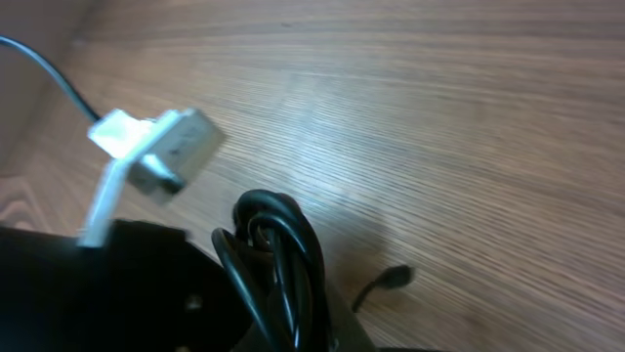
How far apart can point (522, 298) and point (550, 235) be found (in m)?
0.038

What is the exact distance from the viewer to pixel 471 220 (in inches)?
7.53

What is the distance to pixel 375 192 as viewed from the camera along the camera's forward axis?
0.744 ft

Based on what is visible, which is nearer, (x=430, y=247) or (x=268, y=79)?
(x=430, y=247)

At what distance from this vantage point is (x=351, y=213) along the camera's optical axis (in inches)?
9.10

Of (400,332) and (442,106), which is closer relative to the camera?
(400,332)

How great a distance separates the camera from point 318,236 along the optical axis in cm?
23.7

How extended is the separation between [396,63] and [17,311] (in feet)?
0.850

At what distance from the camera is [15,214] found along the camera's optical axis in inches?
20.40

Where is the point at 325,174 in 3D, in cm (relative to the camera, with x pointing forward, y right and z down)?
(25.2, 1.3, 0.0)

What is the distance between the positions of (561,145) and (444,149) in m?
0.063

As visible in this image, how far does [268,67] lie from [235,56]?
0.059 meters

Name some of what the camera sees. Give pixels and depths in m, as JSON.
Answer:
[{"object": "white plug", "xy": [161, 147], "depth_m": 0.141}]

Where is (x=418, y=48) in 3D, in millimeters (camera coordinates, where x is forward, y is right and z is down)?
(247, 86, -99)

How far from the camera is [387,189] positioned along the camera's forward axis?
223 millimetres

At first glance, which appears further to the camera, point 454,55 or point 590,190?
point 454,55

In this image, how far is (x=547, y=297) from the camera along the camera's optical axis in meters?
0.163

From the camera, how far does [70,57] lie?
0.626 meters
